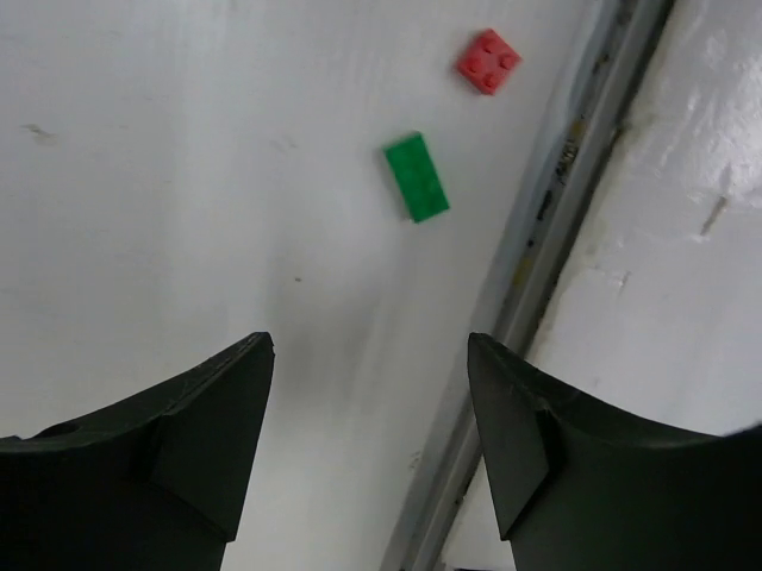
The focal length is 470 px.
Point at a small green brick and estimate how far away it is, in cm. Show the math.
Pixel: (408, 157)
Endpoints: (402, 141), (433, 215)
Apparent size = sqrt((433 - 402)**2 + (215 - 141)**2) = 80 px
Physical size ~ 3.1 cm
Depth = focal length * physical size / apparent size = 470 * 3.1 / 80 = 18.2 cm
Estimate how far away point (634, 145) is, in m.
0.188
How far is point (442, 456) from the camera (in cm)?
25.0
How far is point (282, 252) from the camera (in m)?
0.194
